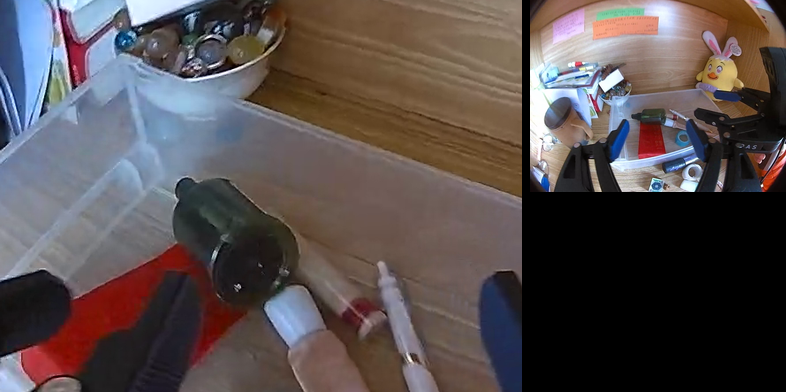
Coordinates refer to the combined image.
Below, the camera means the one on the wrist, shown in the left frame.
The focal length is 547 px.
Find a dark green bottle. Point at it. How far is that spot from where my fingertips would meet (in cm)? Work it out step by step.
Where the fingertips would meet: pixel (341, 299), depth ≈ 12.9 cm
Dark green bottle: pixel (237, 242), depth ≈ 21.5 cm
Ahead = object depth - fingertip depth = 21.5 - 12.9 = 8.6 cm
Right of the fingertips ≈ -4.1 cm
Down from the fingertips ≈ 0.1 cm
Total distance = √(ahead² + right² + down²) = √(8.6² + (-4.1)² + 0.1²) = 9.5 cm
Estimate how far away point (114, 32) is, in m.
0.33
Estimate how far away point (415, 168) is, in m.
0.22
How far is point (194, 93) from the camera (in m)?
0.25
